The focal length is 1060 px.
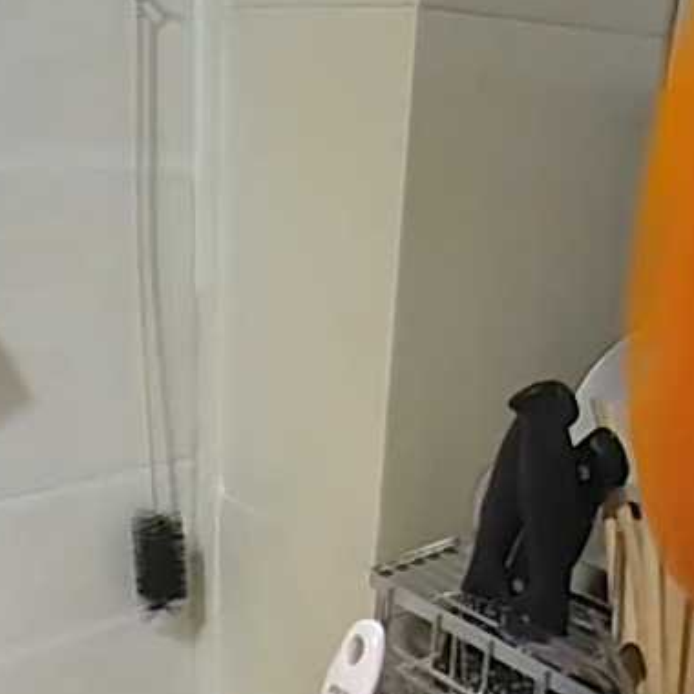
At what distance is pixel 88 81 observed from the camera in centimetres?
61.4

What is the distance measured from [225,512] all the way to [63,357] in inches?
6.07

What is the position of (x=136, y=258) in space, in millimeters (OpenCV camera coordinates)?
(-126, -51, 649)

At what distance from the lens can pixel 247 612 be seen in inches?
28.49

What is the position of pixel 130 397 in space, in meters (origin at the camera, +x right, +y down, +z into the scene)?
(-0.134, 0.032, 0.661)

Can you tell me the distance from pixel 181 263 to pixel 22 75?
0.145 metres

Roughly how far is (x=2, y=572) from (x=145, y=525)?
0.094 m

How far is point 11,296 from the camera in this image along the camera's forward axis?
1.999ft

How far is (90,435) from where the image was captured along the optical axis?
64.8 centimetres

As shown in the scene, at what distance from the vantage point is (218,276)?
67.3 cm

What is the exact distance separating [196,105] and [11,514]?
0.268 meters

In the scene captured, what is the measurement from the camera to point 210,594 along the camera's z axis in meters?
0.729

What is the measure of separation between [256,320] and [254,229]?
2.18 inches

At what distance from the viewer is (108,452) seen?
0.656m

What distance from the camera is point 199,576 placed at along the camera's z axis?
2.398 feet

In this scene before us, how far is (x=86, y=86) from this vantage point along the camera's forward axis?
614mm

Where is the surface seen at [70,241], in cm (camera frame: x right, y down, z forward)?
(-15.9, -5.9, 62.5)

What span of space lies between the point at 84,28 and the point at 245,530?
0.319 m
